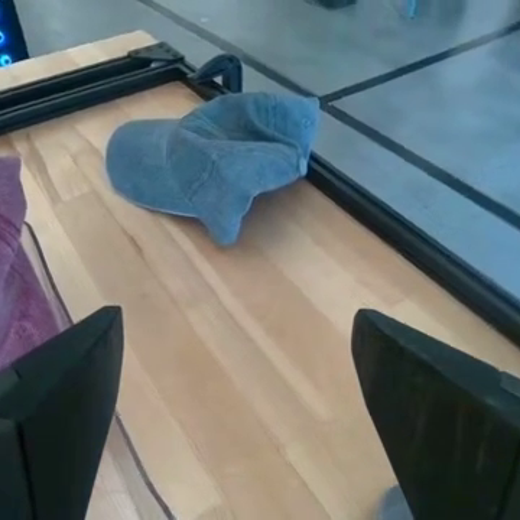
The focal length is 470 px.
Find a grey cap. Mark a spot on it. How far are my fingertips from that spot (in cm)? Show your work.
Where the fingertips would meet: at (240, 337), depth ≈ 10.9 cm
Grey cap: at (194, 163), depth ≈ 41.1 cm
Forward = object depth - fingertip depth = 41.1 - 10.9 = 30.2 cm
Right of the fingertips ≈ -1.1 cm
Down from the fingertips ≈ -10.0 cm
Distance = √(forward² + right² + down²) = √(30.2² + (-1.1)² + (-10.0)²) = 31.8 cm
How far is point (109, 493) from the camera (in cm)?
28.4
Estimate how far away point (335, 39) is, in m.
2.701
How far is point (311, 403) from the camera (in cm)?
31.9
